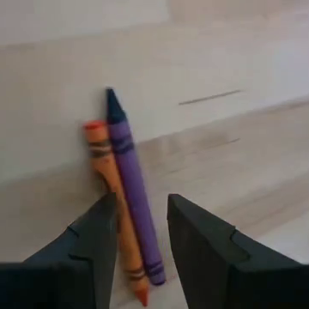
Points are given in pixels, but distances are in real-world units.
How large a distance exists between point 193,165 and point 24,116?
79 millimetres

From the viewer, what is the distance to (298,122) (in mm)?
162

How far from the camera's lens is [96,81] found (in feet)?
0.346

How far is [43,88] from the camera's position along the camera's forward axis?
0.097m

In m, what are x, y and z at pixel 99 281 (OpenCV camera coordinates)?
(-0.013, 0.030, 0.063)

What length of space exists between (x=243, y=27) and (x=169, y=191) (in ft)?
0.269

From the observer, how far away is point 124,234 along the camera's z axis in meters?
0.119

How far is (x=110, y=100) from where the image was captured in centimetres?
10.7

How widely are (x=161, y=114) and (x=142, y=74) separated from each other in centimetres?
1.9

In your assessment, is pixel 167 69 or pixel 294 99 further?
pixel 294 99

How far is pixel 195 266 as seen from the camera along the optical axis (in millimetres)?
80

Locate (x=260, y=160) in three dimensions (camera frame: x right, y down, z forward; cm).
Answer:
(5.5, 0.3, 15.5)

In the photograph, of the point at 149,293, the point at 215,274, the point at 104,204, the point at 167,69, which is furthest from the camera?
the point at 149,293

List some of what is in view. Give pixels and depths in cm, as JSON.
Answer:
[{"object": "orange crayon", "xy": [112, 176], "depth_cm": 11.1}, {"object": "purple crayon", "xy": [132, 176], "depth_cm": 11.4}]

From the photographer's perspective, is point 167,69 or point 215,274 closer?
point 215,274

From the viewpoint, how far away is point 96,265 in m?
0.059

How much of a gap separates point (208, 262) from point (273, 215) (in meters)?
0.113

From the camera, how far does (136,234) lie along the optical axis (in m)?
0.123
